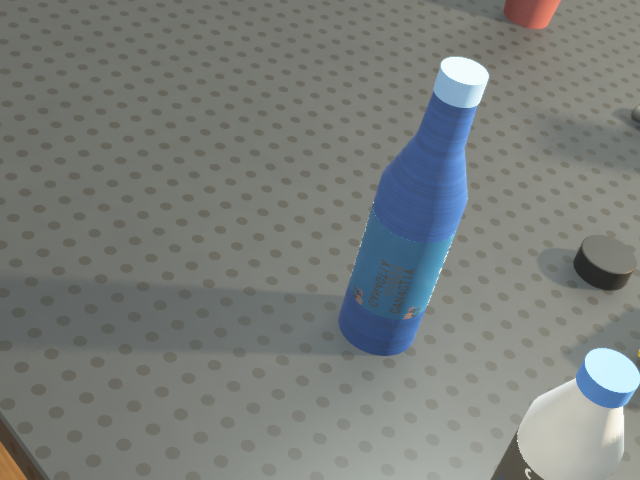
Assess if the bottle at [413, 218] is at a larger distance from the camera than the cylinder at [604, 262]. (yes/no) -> No
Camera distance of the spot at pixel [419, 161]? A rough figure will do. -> It's roughly 0.63 metres from the lens.
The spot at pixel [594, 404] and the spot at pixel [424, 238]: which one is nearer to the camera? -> The closer one is the spot at pixel [594, 404].
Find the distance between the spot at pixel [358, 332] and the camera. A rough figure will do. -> 0.72 metres or so.
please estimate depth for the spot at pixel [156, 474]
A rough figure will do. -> The spot at pixel [156, 474] sits about 0.62 metres away.
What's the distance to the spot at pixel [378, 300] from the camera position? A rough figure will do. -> Around 0.70 metres.
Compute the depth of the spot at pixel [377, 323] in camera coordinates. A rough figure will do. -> Roughly 0.71 metres.
